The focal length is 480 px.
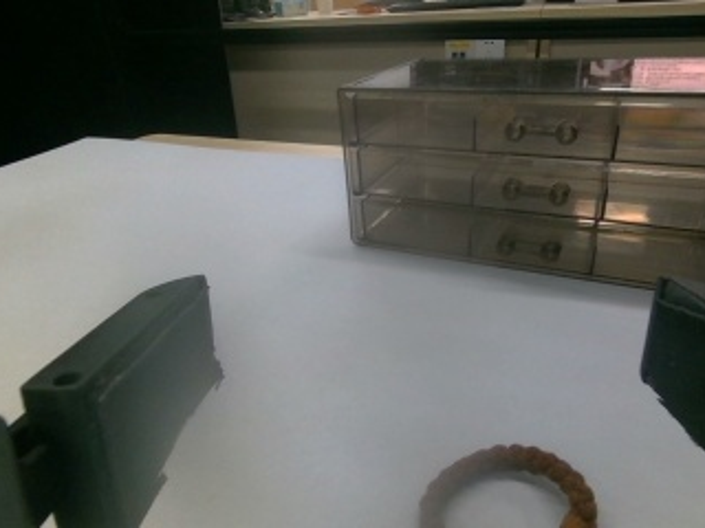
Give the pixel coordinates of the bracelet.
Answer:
[510,487]

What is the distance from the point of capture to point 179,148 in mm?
562

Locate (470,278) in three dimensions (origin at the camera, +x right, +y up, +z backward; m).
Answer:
(0.070, -0.008, -0.278)

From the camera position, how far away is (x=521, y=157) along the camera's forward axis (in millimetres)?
250

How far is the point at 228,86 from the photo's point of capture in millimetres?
1436

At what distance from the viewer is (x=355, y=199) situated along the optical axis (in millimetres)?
309

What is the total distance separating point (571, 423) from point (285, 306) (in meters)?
0.158

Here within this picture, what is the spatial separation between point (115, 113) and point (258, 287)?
1.135m

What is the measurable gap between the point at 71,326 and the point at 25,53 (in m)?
1.036

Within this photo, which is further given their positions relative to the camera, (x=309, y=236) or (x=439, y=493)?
(x=309, y=236)

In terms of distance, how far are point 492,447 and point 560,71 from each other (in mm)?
228

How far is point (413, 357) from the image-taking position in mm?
225

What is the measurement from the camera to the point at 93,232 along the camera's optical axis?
0.387m

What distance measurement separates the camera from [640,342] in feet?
0.709

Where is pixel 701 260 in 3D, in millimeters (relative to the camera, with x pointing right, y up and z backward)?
(180, 2, -234)

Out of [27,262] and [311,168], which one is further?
[311,168]

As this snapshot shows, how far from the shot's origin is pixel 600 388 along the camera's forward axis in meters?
0.196

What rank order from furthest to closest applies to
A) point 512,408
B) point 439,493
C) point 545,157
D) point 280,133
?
point 280,133 → point 545,157 → point 512,408 → point 439,493
